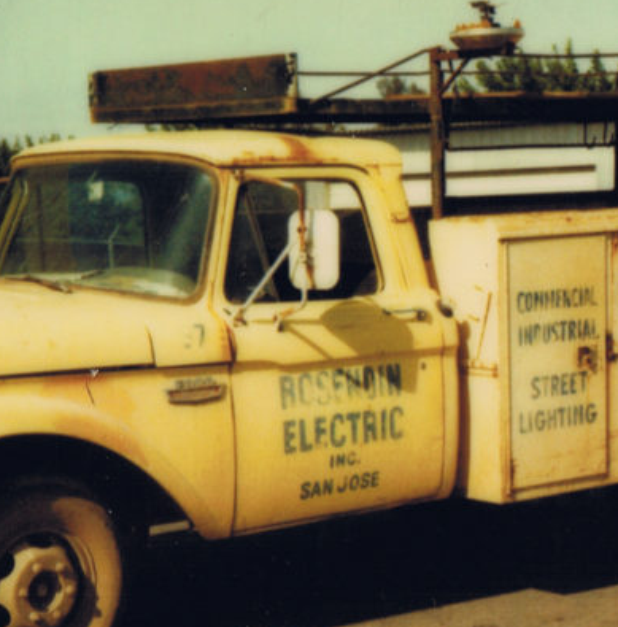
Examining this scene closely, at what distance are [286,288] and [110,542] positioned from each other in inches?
50.6

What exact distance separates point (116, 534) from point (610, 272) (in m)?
2.59

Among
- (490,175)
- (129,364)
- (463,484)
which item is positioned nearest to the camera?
(129,364)

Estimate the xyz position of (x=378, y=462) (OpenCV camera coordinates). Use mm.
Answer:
(295, 629, 6026)

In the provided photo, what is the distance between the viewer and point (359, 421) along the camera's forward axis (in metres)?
5.97

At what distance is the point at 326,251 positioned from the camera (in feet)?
18.2

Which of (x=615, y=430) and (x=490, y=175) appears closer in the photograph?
(x=615, y=430)

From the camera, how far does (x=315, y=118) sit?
6.97 meters

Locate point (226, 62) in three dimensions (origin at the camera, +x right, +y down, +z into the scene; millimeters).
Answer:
(-383, -1158, 6771)

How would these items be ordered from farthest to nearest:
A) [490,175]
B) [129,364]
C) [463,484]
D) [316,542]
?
[490,175]
[316,542]
[463,484]
[129,364]

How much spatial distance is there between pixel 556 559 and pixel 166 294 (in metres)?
3.06

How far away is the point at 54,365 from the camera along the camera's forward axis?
5216 mm

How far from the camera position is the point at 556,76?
37253 millimetres

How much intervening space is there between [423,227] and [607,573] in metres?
2.06

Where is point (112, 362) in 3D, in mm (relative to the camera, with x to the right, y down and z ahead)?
(-734, 184, 5353)

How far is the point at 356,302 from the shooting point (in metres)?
6.08

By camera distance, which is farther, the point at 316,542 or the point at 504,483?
the point at 316,542

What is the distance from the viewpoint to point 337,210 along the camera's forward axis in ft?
20.7

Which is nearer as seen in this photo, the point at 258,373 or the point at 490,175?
the point at 258,373

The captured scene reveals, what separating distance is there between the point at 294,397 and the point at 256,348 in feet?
0.87

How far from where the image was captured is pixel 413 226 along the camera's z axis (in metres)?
6.50

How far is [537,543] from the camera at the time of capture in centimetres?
803

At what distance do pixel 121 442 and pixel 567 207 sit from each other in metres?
4.06
